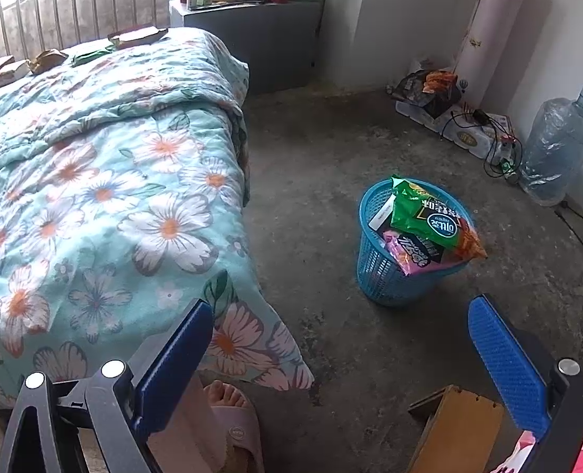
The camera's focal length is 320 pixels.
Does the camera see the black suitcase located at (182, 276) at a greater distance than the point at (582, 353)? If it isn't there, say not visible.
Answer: not visible
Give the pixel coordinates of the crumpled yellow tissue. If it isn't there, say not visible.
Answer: not visible
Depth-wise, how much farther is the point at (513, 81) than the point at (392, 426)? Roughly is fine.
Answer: Something like 52 cm.
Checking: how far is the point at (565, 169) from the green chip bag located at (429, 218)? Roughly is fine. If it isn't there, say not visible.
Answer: It's about 87 cm.
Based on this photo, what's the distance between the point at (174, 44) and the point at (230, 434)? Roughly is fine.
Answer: They're about 69 cm apart.
